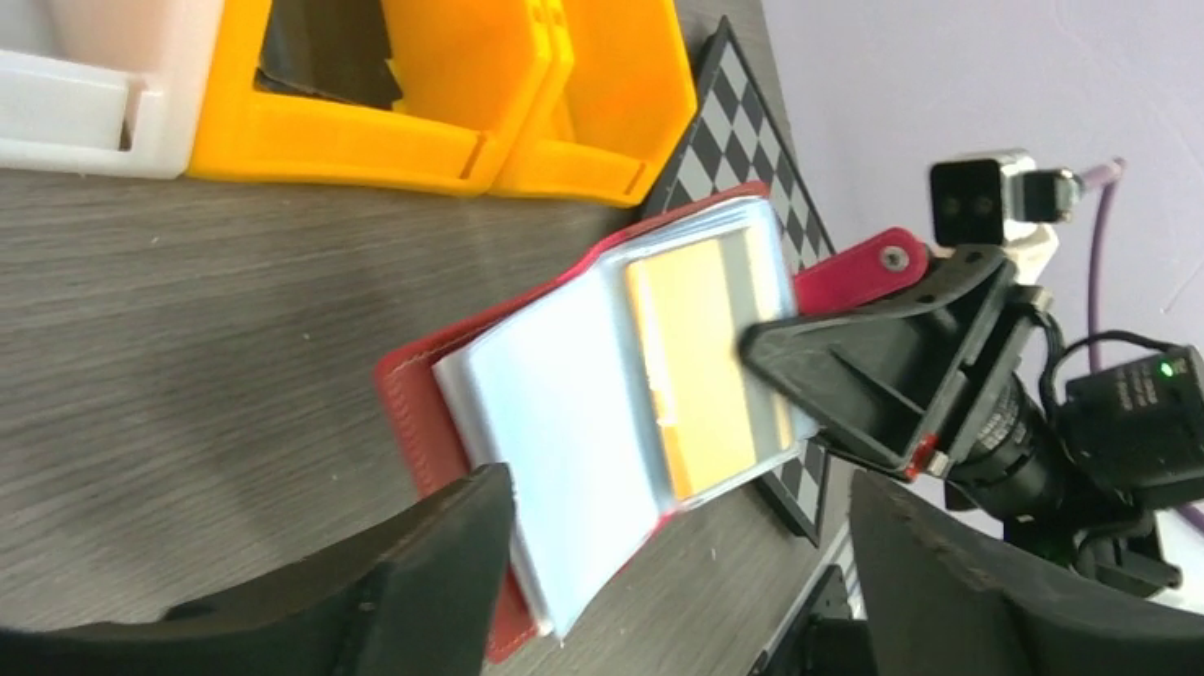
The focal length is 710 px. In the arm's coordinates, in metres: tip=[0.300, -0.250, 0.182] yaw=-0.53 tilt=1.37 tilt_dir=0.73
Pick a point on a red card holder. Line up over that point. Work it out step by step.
Red card holder: pixel (414, 406)
Spot straight below the gripper: (259, 535)
Gap right in the image ~ -0.019 m, after correcting for the viewing angle (in raw pixels, the point is right of the landing spot)
Gap up in the image ~ 0.022 m
Image right, in the arm's axes = (cos(yaw), sin(yaw)) = (cos(-0.53), sin(-0.53)) = (0.863, -0.506)
Image up, in the arm's axes = (-sin(yaw), cos(yaw)) = (0.506, 0.863)
Move = gap right * image right + gap up * image up = -0.019 * (0.863, -0.506) + 0.022 * (0.506, 0.863) = (-0.005, 0.029) m
Target = tip + move = (0.300, -0.250) + (-0.005, 0.029) = (0.295, -0.221) m
Distance to move = sqrt((-0.005)**2 + 0.029**2) = 0.029 m
Lined up already (within 0.02 m)? 0.029 >= 0.02, so no
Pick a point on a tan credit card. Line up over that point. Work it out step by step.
Tan credit card: pixel (703, 289)
Spot straight below the gripper: (259, 535)
Gap right in the image ~ 0.058 m
Gap up in the image ~ 0.079 m
Image right, in the arm's axes = (cos(yaw), sin(yaw)) = (cos(-0.53), sin(-0.53)) = (0.863, -0.506)
Image up, in the arm's axes = (-sin(yaw), cos(yaw)) = (0.506, 0.863)
Move = gap right * image right + gap up * image up = 0.058 * (0.863, -0.506) + 0.079 * (0.506, 0.863) = (0.090, 0.039) m
Target = tip + move = (0.300, -0.250) + (0.090, 0.039) = (0.390, -0.211) m
Distance to move = sqrt(0.090**2 + 0.039**2) = 0.098 m
Lined up already (within 0.02 m)? 0.098 >= 0.02, so no
